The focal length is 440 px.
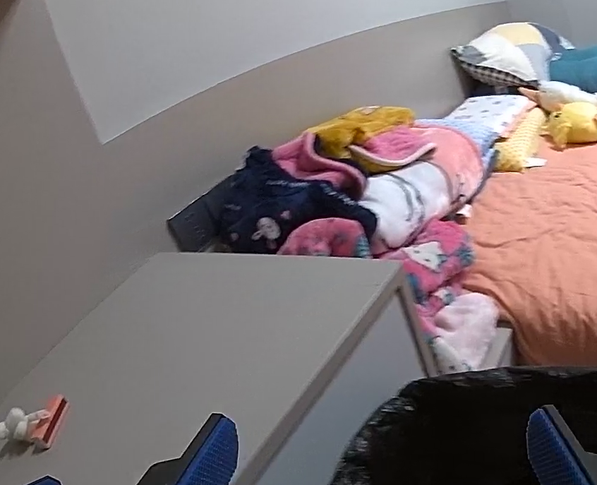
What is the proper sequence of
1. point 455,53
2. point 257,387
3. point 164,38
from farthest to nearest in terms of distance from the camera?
1. point 455,53
2. point 164,38
3. point 257,387

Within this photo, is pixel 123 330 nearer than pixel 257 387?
No

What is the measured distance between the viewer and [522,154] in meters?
1.147

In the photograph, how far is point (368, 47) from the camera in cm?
119.0

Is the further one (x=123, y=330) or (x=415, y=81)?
(x=415, y=81)

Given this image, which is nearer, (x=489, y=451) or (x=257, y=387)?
(x=257, y=387)

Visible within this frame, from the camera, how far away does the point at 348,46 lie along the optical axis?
112.6 centimetres

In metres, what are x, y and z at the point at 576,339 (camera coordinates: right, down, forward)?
(0.467, 0.156, 0.612)

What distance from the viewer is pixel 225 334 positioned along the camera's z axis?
425mm

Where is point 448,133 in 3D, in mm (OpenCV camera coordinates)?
(348, -271, 979)

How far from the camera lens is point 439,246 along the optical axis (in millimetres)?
755

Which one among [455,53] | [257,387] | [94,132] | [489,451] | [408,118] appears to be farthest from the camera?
[455,53]

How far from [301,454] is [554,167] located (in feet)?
3.614

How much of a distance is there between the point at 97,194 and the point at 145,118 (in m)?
0.159

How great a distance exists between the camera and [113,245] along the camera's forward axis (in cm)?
69.6

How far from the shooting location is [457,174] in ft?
3.000

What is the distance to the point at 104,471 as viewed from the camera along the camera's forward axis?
31.9cm

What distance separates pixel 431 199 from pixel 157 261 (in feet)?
1.749

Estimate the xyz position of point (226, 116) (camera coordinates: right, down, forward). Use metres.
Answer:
(-0.152, -0.256, 0.852)

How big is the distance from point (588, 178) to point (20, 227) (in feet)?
4.043

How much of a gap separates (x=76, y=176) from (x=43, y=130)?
3.88 inches

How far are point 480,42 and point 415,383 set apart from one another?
5.615 feet

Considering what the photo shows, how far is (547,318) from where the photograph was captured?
650 millimetres
